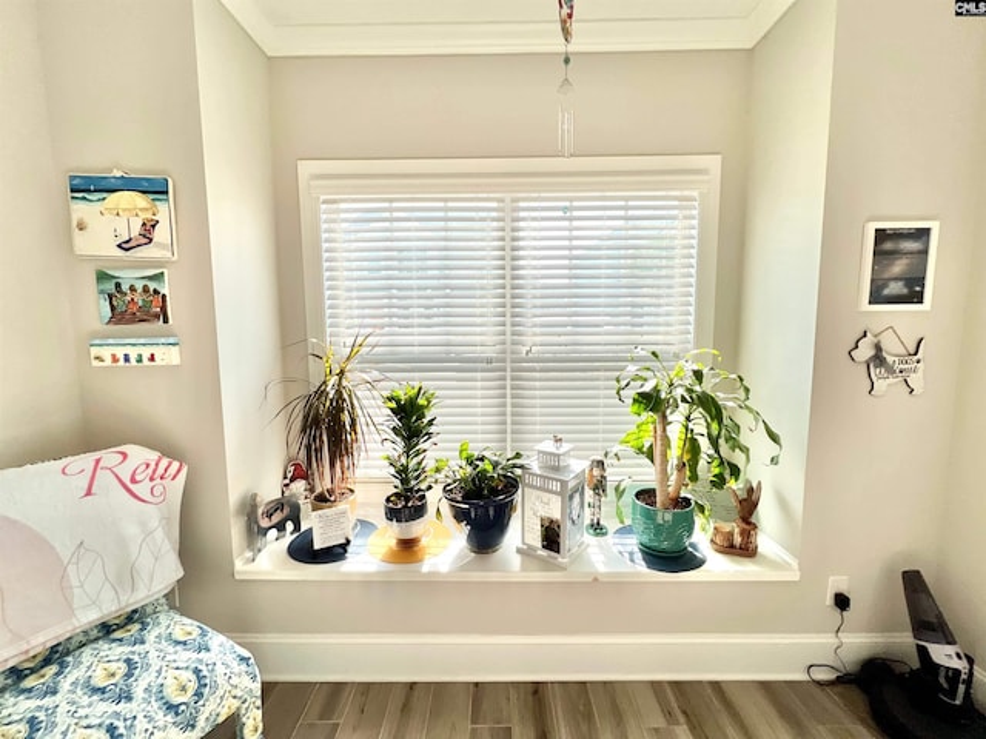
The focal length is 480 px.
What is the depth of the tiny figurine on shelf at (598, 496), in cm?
199.1
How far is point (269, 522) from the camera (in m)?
1.846
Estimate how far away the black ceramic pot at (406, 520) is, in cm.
182.0
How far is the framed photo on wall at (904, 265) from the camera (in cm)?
160.0
